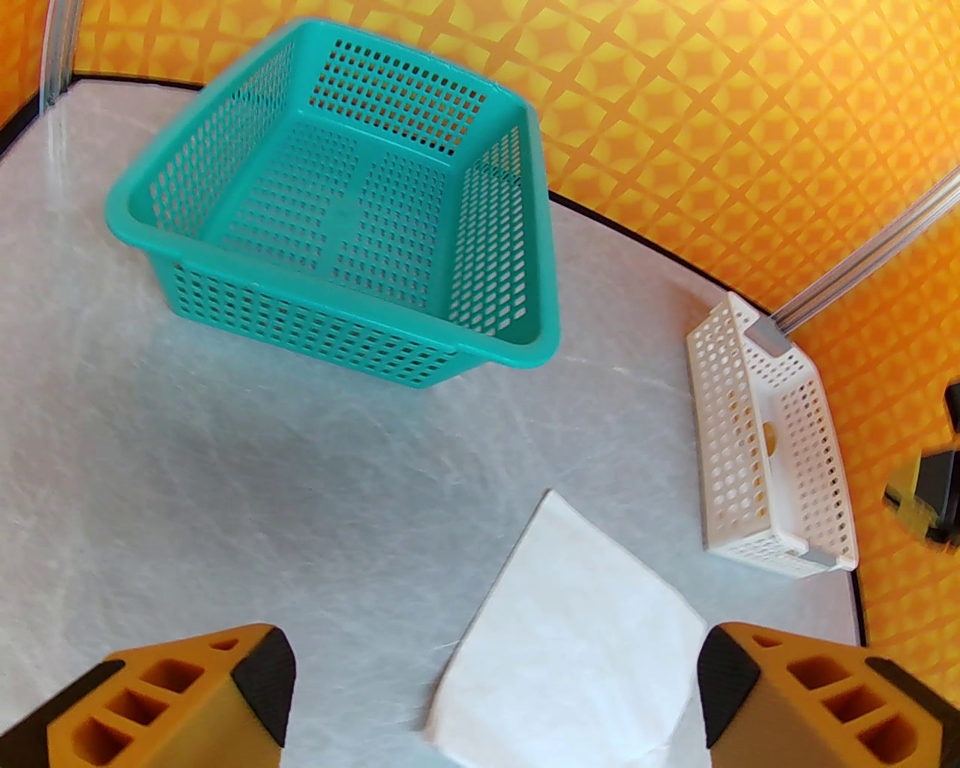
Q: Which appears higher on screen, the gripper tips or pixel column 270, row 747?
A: The gripper tips are higher in the photo.
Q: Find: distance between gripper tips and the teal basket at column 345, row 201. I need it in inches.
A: Something like 15 inches.
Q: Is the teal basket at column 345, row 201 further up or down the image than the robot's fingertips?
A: The teal basket at column 345, row 201 is further up in the image.
